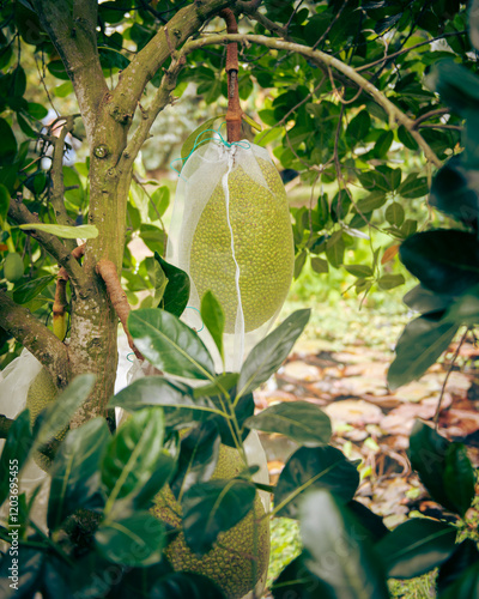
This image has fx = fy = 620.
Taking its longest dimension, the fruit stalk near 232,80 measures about 30 cm.
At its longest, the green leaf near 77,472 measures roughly 17 cm.
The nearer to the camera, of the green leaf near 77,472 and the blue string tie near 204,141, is the green leaf.
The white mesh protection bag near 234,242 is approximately 29 cm in width.
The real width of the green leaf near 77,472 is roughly 7 cm.
